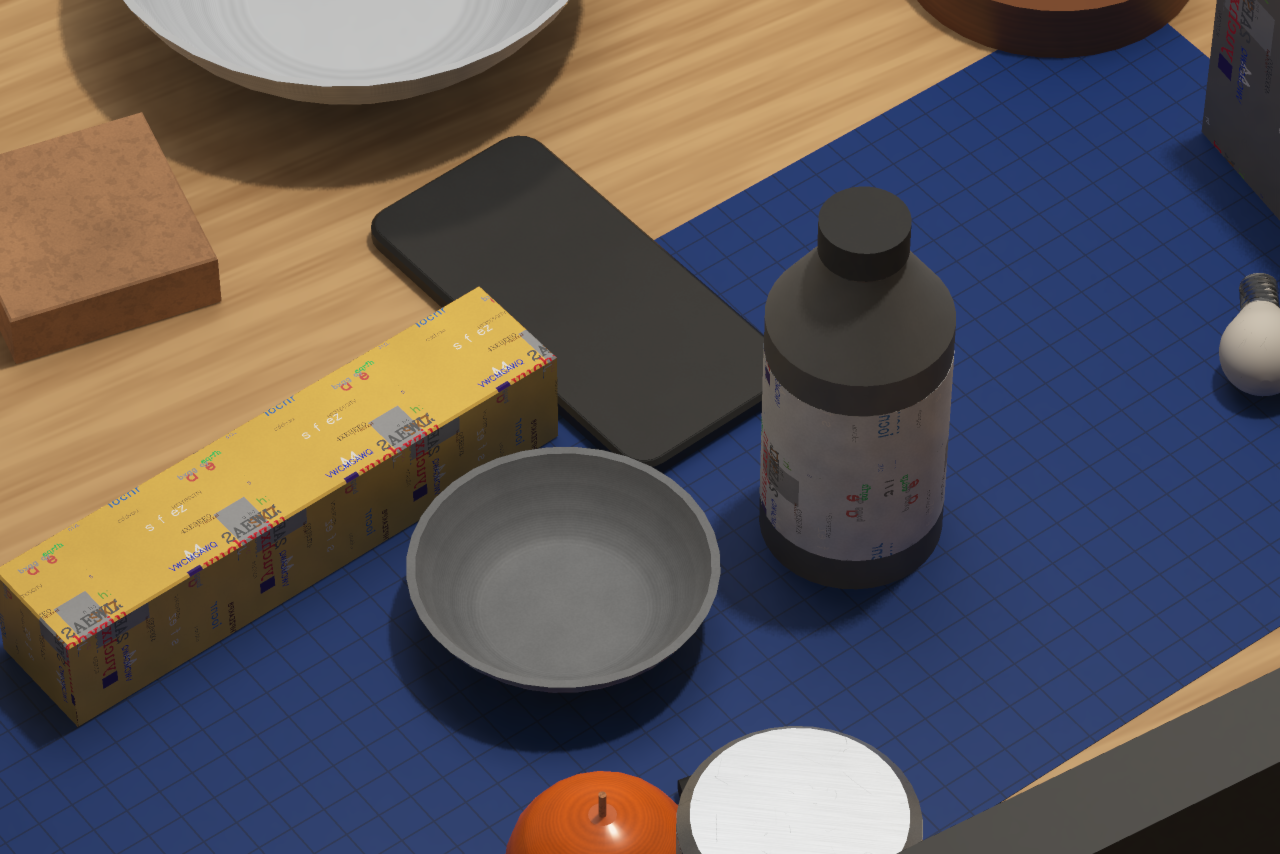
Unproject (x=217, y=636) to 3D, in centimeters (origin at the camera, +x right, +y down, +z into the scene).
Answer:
(-14.1, 7.0, 173.7)

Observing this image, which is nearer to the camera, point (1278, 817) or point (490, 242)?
point (1278, 817)

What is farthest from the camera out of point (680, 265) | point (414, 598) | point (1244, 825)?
point (680, 265)

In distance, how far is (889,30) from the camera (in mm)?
1936

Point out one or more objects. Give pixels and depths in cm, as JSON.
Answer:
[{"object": "bottle", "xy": [856, 400], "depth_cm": 168.4}, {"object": "box", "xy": [274, 505], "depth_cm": 172.5}]

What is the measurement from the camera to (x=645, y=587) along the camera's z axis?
1.750 m

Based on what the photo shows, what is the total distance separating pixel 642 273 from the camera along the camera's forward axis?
184.2cm

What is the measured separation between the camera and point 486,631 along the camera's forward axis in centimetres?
173.8

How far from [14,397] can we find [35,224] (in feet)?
0.216

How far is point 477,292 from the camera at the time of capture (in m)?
1.789

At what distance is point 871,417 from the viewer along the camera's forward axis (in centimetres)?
169.1

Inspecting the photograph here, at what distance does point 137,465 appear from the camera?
179.3 centimetres

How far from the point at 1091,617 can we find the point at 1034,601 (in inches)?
0.79

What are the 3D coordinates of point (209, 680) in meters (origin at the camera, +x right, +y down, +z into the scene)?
(-0.143, 0.084, 1.730)

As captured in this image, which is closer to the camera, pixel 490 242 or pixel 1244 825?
pixel 1244 825

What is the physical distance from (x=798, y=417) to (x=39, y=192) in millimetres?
314

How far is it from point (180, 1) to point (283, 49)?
0.042 m

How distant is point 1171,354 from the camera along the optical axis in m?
1.827
